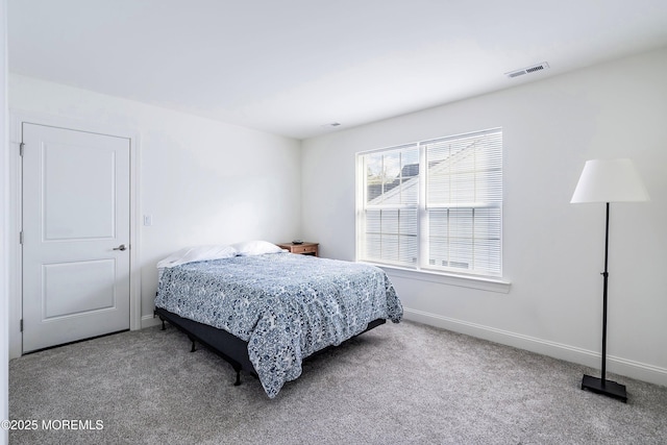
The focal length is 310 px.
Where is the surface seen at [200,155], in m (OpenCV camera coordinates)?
(-1.66, -0.83, 3.91)

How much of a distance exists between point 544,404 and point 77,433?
9.42 feet

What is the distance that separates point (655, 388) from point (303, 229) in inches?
162

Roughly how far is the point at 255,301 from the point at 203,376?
0.80 m

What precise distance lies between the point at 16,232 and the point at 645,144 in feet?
17.0

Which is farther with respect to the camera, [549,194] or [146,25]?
[549,194]

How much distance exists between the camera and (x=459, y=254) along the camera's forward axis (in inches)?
135

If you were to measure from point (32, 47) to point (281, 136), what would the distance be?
2.86 meters

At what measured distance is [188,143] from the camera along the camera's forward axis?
12.5 ft

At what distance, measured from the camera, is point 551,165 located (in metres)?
2.76

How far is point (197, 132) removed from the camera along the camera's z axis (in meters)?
3.87

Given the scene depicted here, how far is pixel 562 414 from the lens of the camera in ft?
6.47

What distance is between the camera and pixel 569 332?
2.68 metres

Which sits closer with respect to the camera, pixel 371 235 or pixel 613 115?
pixel 613 115

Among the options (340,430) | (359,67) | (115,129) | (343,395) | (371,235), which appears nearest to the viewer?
(340,430)

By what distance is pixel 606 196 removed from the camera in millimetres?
2088

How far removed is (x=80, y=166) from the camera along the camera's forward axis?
3076 mm

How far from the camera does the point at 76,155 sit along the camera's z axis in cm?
305

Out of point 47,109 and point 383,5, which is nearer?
point 383,5

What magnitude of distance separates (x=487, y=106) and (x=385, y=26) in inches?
63.4

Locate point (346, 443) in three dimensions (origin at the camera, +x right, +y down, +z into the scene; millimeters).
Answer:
(72, 1217, 1728)

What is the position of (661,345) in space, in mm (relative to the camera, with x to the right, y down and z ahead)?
(2409, 904, 2305)

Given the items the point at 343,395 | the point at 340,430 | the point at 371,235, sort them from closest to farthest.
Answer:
the point at 340,430
the point at 343,395
the point at 371,235
